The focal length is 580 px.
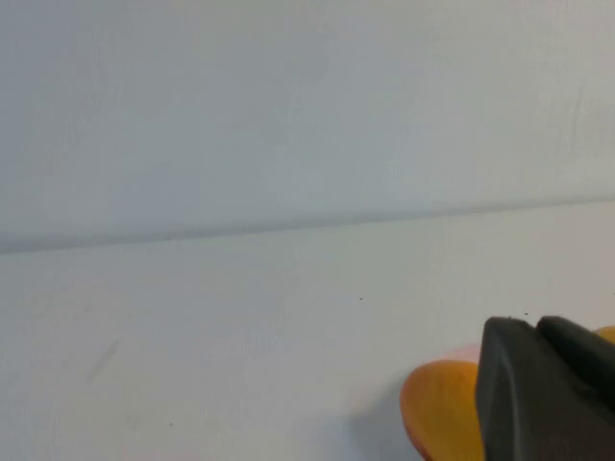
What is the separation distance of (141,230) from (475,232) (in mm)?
428

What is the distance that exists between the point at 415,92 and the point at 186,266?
0.344 m

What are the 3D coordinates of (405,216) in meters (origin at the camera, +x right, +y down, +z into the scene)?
(0.138, -0.030, 0.786)

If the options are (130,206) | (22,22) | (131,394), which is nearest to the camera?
(131,394)

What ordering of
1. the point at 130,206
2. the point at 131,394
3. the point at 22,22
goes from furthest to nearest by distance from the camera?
the point at 130,206 > the point at 22,22 > the point at 131,394

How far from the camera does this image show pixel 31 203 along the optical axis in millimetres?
732

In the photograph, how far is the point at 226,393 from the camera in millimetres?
452

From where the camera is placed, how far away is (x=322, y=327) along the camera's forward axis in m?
0.536

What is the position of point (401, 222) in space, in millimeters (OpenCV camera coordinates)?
(130, -21, 775)

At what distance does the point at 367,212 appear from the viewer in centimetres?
78.1

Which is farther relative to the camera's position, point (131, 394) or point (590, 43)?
point (590, 43)

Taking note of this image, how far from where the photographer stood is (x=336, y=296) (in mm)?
592

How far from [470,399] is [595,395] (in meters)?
0.263

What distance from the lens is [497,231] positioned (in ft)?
2.362

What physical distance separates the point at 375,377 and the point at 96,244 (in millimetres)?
467

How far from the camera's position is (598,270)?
60.7 centimetres

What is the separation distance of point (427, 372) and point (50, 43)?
0.538 m

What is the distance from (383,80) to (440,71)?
0.223ft

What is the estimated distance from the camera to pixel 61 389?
0.467 m

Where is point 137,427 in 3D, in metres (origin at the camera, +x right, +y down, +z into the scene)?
(-0.119, 0.137, 0.420)

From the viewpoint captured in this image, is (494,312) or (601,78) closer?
(494,312)

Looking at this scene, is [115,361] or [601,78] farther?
[601,78]

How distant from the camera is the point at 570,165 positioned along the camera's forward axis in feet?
2.528
